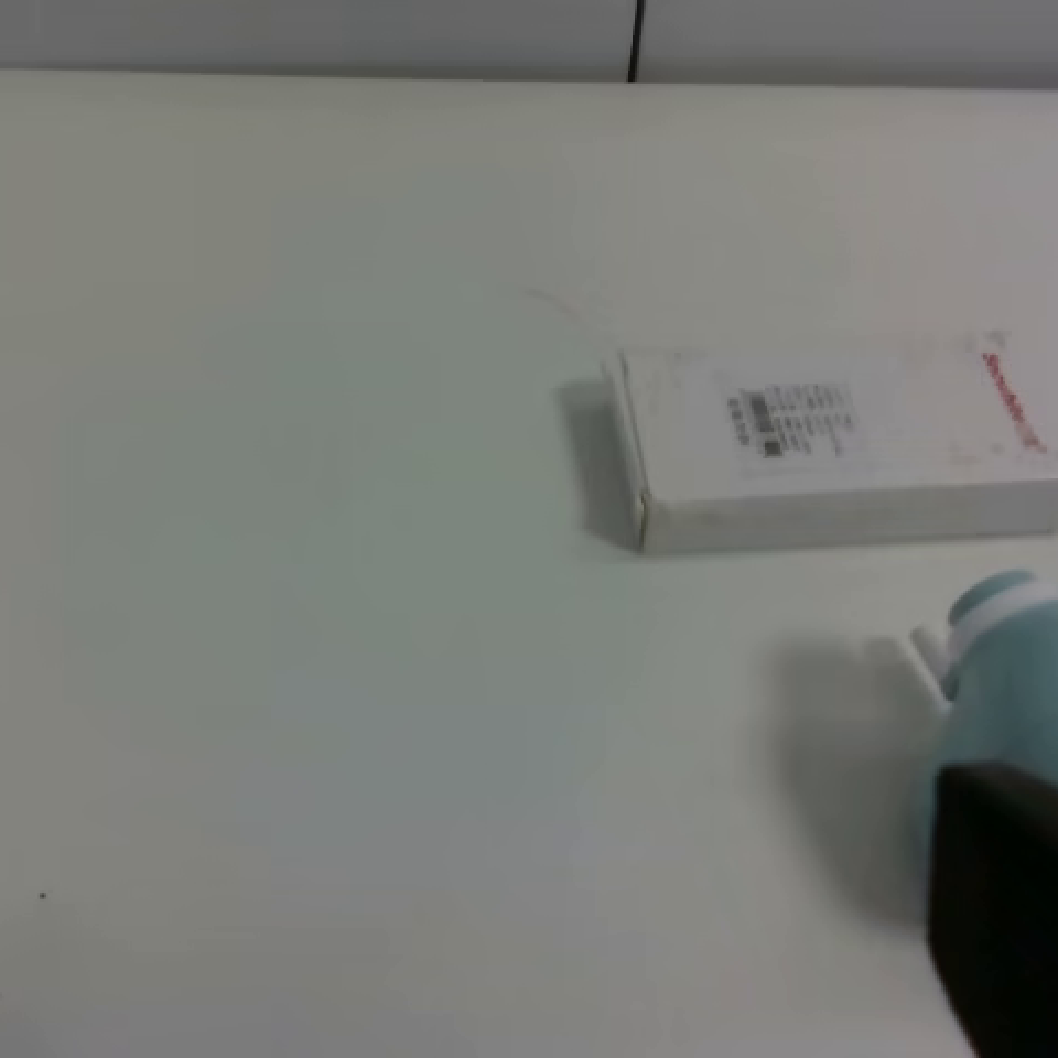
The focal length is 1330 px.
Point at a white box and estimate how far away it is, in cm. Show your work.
Pixel: (904, 439)
Opposite edges: (627, 454), (1043, 431)
Span in pixels = sqrt((1043 - 627)^2 + (454 - 431)^2) = 417 px
Real span: about 14.3 cm
Distance from the camera = focal length * real span / span in pixels = 1330 * 14.3 / 417 = 45.6 cm
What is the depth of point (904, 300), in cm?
54.7
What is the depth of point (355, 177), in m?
0.60
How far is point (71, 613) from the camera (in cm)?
43.3
